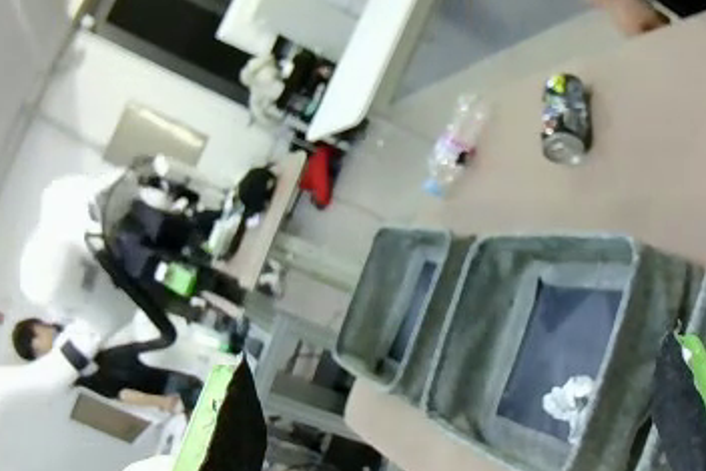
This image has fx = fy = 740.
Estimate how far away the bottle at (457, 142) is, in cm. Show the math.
True size ≈ 17.0 cm
Edge pixels: (431, 194), (480, 99)
Size in pixels = √((480 − 431)² + (194 − 99)²) = 107 px
Distance = focal length × true size ÷ size in pixels = 740 × 17.0 ÷ 107 = 117.6 cm
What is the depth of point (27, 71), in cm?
515.0
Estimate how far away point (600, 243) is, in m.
0.65
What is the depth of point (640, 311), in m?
0.57
